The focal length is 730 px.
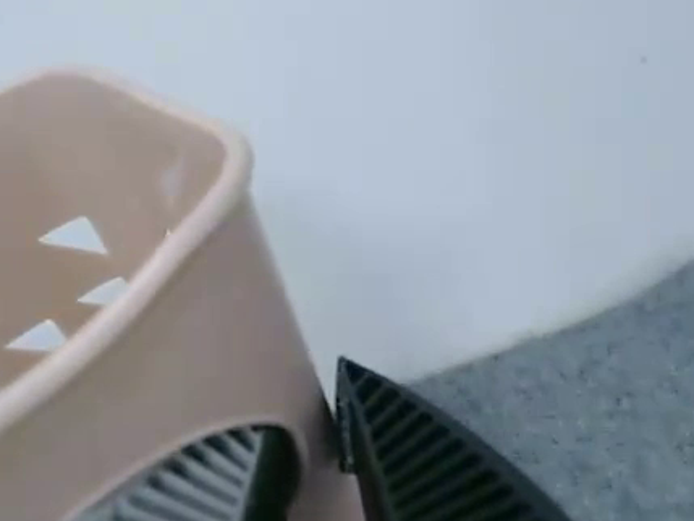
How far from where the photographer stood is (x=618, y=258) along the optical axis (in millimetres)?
402

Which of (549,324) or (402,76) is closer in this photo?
(402,76)

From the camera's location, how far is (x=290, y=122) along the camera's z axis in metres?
0.336

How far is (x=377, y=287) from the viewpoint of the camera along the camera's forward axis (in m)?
0.377

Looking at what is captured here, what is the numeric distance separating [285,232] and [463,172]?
0.093 metres

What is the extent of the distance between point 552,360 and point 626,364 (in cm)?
3.6

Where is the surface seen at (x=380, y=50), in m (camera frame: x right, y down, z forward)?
(0.015, -0.095, 0.331)

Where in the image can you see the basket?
(83, 266)

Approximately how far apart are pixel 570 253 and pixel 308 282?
0.145 metres

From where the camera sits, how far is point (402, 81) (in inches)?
13.31

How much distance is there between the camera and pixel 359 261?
368mm

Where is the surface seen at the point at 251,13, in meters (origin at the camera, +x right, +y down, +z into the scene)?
(-0.041, -0.106, 0.315)

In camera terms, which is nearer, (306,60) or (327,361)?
(306,60)

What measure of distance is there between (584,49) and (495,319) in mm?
150

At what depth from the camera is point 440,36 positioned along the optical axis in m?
0.333

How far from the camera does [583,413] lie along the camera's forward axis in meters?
0.336

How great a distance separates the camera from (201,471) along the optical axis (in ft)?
0.327
